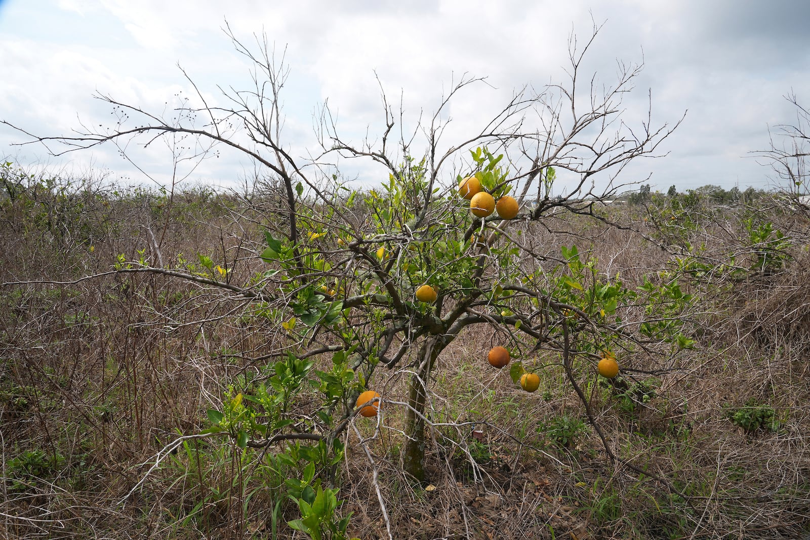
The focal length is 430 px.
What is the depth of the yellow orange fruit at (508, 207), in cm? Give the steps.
Opposite edges: (507, 195), (507, 219)
Real size: about 9.1 cm
Size in pixels = 219 - 195 = 24 px
Depth = focal length * real size / size in pixels = 430 * 9.1 / 24 = 163.0 cm
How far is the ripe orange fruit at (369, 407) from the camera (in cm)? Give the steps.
Opposite edges: (367, 390), (367, 417)
Real size: about 10.1 cm
Size in pixels = 417 - 390 = 27 px
Depth = focal length * real size / size in pixels = 430 * 10.1 / 27 = 160.9 cm
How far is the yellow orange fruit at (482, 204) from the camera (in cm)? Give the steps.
Opposite edges: (482, 191), (482, 217)
Real size: about 9.2 cm
Size in pixels = 217 - 191 = 26 px
Depth = focal length * real size / size in pixels = 430 * 9.2 / 26 = 152.2 cm
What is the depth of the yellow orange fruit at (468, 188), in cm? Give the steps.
Opposite edges: (469, 176), (469, 199)
Real size: about 9.2 cm
Size in pixels = 199 - 176 = 23 px
Depth = focal length * real size / size in pixels = 430 * 9.2 / 23 = 172.0 cm
